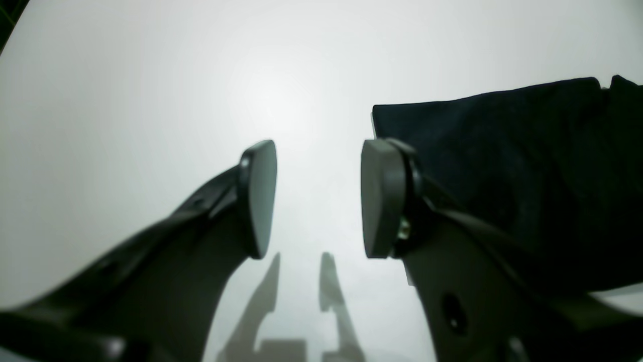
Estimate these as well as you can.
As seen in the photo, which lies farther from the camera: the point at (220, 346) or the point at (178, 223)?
The point at (220, 346).
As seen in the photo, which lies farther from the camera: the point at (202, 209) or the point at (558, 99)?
The point at (558, 99).
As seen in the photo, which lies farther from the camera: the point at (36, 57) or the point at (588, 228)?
The point at (36, 57).
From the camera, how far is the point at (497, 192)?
9.7 in.
